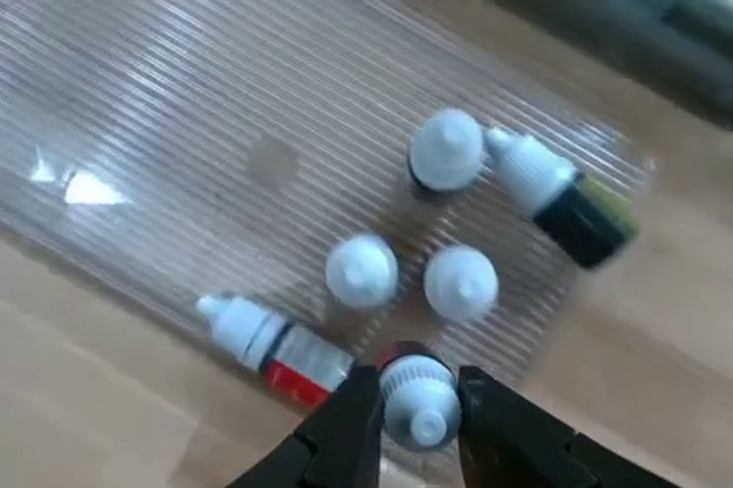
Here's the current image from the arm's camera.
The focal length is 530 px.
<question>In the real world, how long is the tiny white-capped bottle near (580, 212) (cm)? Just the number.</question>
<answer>4.6</answer>
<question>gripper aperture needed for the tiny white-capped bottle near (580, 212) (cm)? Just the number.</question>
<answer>1.6</answer>
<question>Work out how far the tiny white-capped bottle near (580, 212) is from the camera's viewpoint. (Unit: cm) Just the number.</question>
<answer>13.1</answer>
